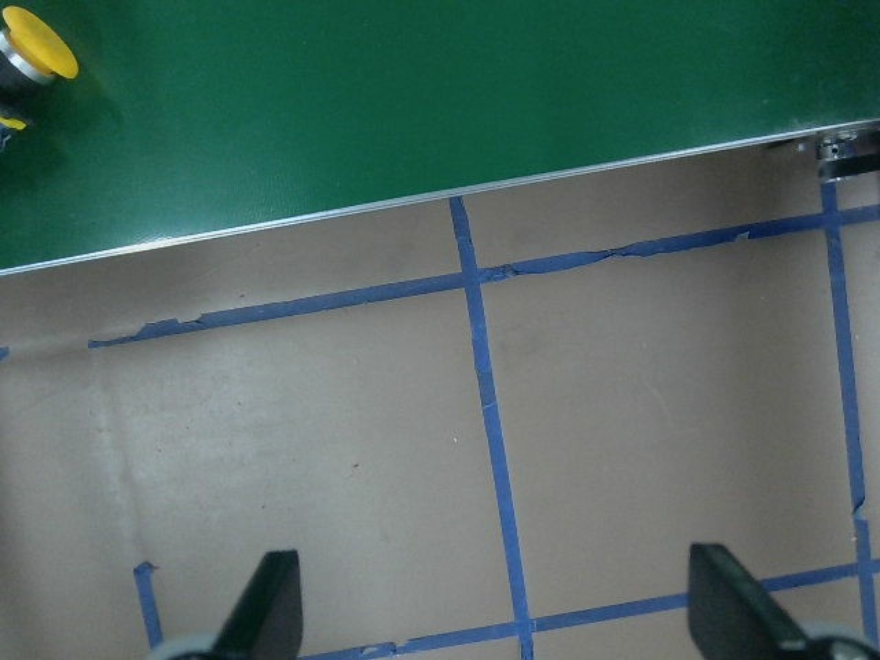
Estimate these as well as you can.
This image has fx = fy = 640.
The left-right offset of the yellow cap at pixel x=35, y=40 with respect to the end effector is eight inches to the left.
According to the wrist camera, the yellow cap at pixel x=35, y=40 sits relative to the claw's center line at seven inches up.
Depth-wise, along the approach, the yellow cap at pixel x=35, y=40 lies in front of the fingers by seven inches.
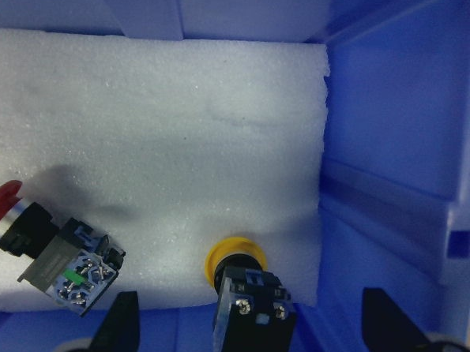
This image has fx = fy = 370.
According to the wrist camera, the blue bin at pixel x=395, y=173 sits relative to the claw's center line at two inches up.
